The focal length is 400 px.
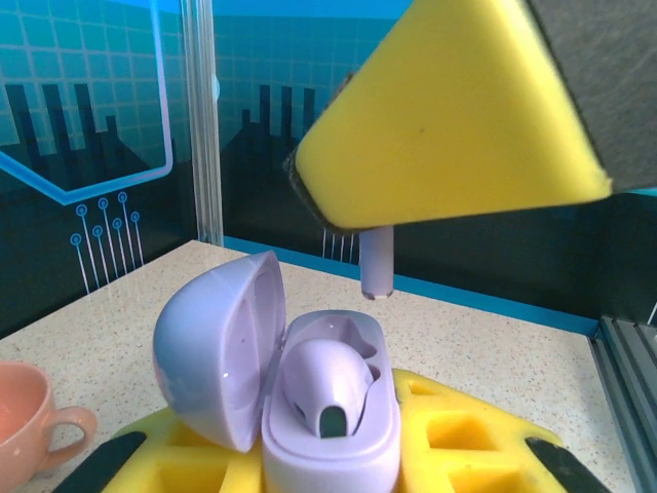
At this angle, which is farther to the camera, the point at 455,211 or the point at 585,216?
the point at 585,216

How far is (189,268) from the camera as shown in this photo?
69.3 centimetres

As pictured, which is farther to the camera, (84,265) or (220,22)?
(220,22)

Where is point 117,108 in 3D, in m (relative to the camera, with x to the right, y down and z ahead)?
(-0.319, -0.208, 0.599)

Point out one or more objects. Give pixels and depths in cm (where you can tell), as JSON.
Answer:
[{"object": "open lilac plastic charging case", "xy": [339, 451], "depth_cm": 5.7}, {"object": "empty socket", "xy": [361, 344]}]

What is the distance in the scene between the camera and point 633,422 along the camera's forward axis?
0.428 metres

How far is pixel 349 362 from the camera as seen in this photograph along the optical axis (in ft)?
0.220

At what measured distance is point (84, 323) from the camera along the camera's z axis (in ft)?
1.759

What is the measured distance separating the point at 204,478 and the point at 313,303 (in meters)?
0.554

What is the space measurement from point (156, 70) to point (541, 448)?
73.9 centimetres

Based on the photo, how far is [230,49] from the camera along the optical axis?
27.50 inches

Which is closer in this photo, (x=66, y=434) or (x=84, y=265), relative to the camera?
(x=66, y=434)

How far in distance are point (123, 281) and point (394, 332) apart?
0.435m

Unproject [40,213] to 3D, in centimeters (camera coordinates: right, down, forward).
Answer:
(-38.1, -4.3, 52.3)

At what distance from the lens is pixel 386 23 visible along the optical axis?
23.28 inches

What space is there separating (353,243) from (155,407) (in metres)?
0.438

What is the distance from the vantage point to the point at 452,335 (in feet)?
1.830

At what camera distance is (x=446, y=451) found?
2.48 inches
